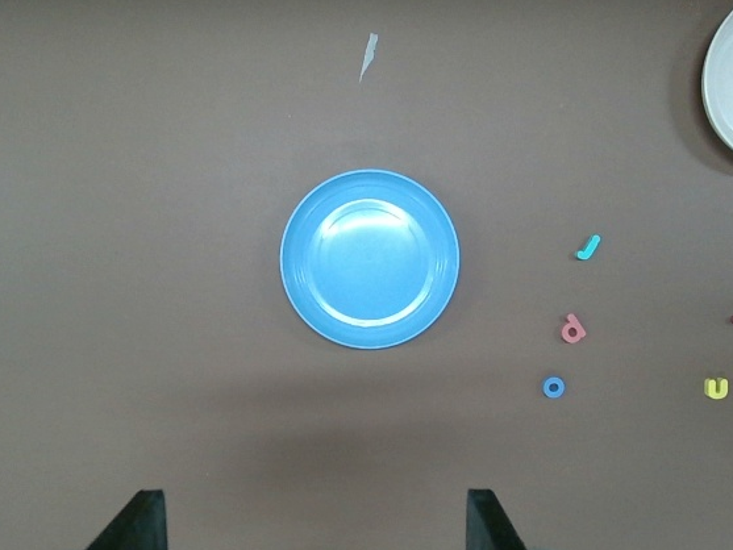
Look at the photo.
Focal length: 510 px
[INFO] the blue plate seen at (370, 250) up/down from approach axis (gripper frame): 4 inches up.
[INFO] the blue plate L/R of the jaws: Right.
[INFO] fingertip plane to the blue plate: 17 inches.
